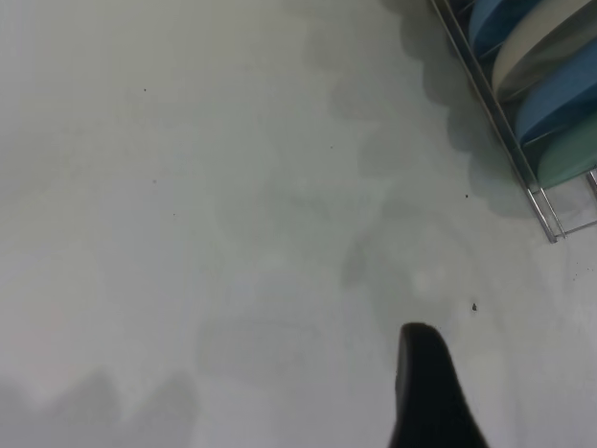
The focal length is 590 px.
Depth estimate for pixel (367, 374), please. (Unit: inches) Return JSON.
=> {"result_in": 12.9}
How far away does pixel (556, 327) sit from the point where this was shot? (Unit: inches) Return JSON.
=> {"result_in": 16.7}
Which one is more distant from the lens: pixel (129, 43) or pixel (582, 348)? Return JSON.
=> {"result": "pixel (582, 348)"}
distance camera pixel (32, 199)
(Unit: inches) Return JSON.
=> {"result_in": 10.5}
